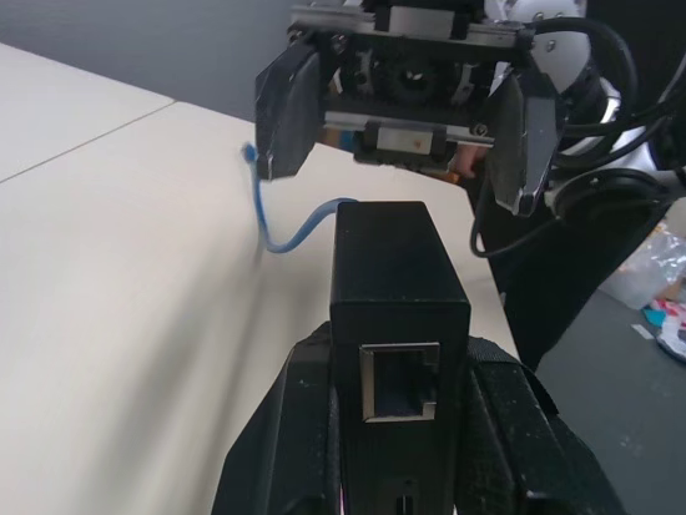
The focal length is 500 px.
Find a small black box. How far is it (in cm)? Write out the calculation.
Location: (400, 308)
Edges: (334, 383), (462, 383)
Size in pixels = 462 − 334 = 128 px
Actual size ≈ 1.9 cm
Depth = focal length × actual size / size in pixels = 500 × 1.9 / 128 = 7.4 cm
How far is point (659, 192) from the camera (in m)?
0.30
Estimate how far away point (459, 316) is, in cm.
7.2
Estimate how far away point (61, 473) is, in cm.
18.7
